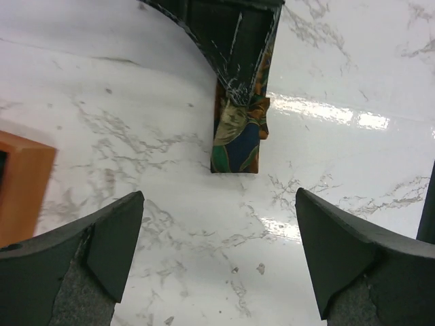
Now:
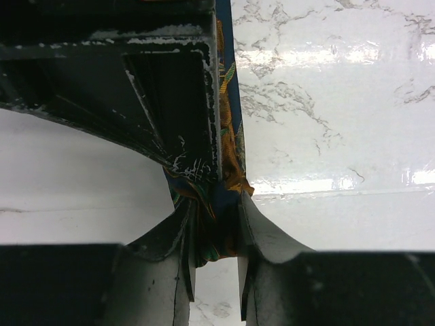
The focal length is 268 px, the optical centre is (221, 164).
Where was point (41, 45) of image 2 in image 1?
moved
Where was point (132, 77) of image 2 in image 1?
moved
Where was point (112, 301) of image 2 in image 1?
on the gripper
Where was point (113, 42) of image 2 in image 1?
moved
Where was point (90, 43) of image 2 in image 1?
out of view
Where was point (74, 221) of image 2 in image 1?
[170, 80]
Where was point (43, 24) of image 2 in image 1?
out of view
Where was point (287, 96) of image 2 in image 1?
[328, 34]
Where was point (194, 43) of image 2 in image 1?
moved
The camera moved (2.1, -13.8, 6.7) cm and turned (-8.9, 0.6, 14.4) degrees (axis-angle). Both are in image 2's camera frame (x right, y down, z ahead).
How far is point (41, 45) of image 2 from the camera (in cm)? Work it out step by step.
In image 1: it moved, so can't triangulate
Depth ~ 6.3 cm
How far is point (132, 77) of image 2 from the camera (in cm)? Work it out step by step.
In image 1: it moved, so can't triangulate
Depth ~ 7.8 cm
